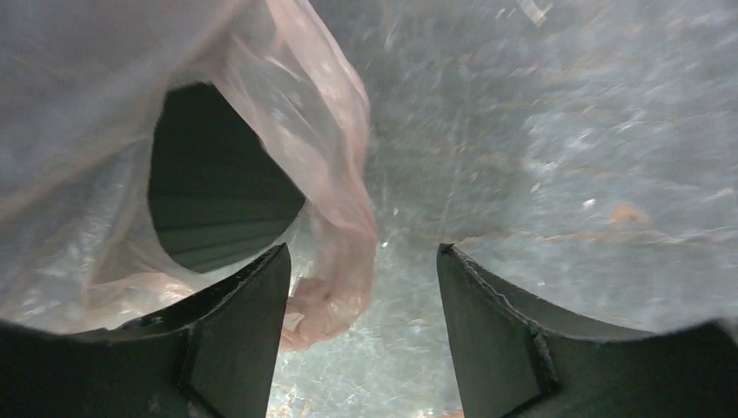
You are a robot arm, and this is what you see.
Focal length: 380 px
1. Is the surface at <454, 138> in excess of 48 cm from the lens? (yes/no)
no
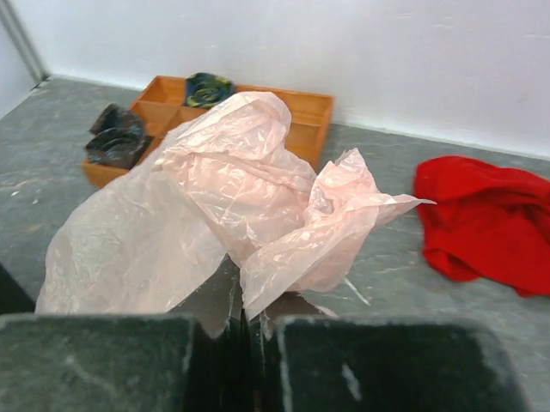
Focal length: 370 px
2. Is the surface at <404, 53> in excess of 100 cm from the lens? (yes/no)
no
